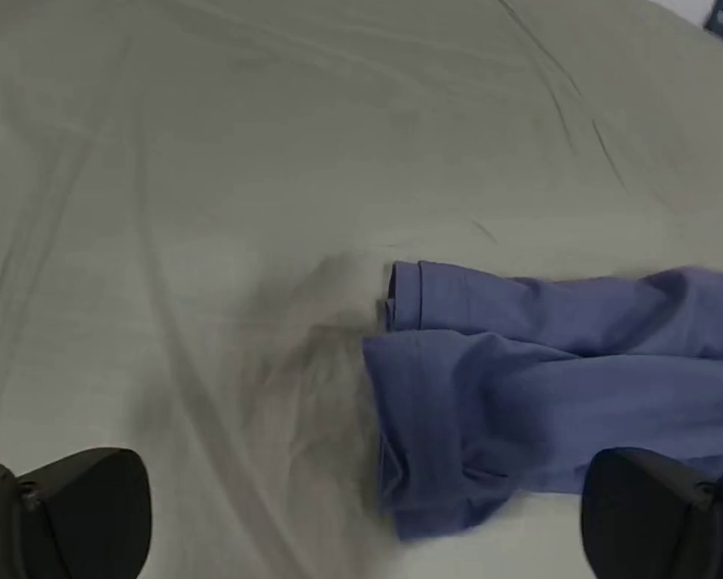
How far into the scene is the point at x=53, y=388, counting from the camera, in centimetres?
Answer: Maybe 16.3 centimetres.
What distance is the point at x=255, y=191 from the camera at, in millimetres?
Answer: That's 242 millimetres.
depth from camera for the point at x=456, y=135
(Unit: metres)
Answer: The point at x=456, y=135 sits about 0.299 metres away.
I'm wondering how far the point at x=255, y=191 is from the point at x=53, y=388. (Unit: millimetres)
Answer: 156 millimetres or so.
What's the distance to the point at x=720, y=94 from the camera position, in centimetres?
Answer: About 55.6 centimetres.
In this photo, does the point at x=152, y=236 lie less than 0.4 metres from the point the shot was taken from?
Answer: yes
